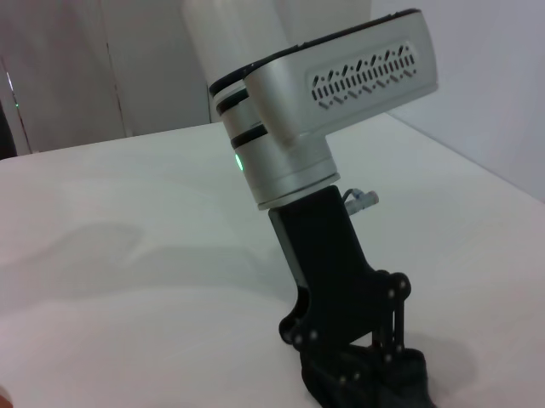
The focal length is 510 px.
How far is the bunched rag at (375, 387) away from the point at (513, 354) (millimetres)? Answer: 152 millimetres
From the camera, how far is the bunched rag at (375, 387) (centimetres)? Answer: 32.0 centimetres
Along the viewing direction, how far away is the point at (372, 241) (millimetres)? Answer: 534 millimetres
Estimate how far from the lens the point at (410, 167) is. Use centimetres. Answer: 67.2 centimetres
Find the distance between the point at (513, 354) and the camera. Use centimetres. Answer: 40.8 centimetres
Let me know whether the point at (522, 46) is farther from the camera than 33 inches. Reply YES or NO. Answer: NO
